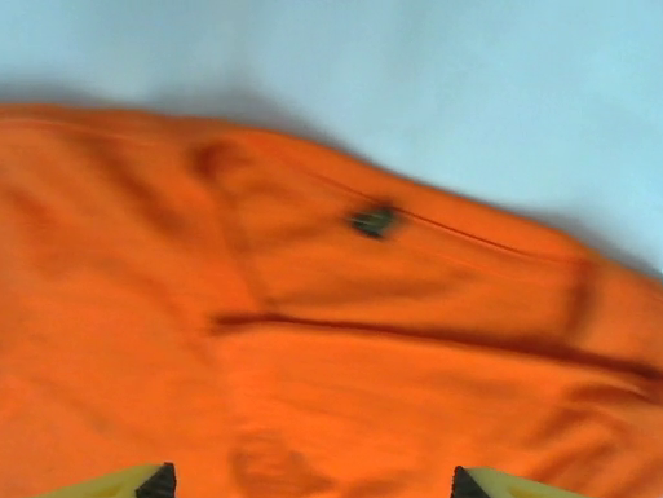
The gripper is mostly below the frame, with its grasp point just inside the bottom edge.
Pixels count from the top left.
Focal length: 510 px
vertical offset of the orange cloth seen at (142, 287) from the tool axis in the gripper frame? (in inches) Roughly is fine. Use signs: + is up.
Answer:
-1
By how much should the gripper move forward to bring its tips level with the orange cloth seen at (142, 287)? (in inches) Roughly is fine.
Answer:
6
